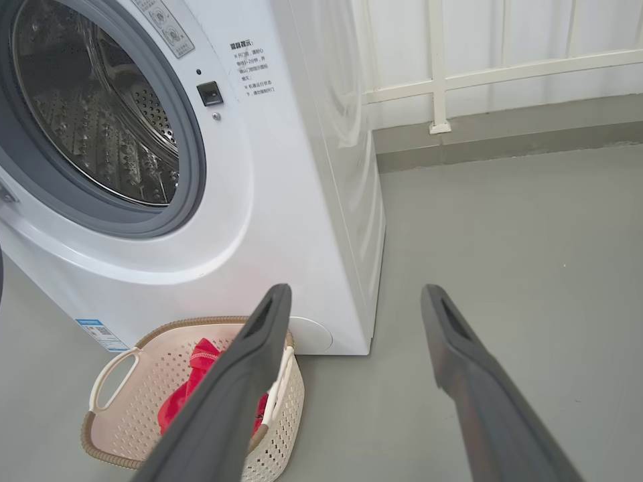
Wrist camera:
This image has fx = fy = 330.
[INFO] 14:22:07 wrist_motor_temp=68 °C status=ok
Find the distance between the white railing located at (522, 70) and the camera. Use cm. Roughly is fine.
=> 102 centimeters.
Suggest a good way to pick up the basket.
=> lift it by its handles
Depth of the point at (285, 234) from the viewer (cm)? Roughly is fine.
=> 44 centimeters.
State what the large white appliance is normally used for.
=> washing clothes
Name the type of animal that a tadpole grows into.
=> a frog or toad
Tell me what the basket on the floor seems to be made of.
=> The basket seems to be made of plastic.
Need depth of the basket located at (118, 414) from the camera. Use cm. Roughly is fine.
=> 53 centimeters.
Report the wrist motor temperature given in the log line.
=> The wrist motor temperature is 68 °C.
